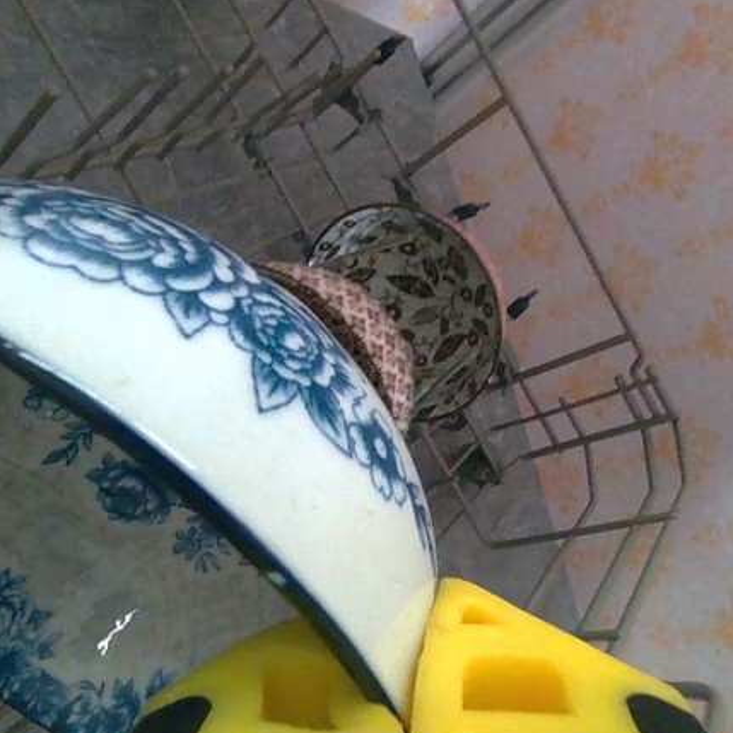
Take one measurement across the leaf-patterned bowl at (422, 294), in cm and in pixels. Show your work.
Physical size ≈ 11.2 cm
Edges: (361, 206), (480, 392)
Apparent size = √((480 − 361)² + (392 − 206)²) = 221 px
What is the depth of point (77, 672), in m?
0.13
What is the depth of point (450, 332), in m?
0.39
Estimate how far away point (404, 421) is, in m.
0.27
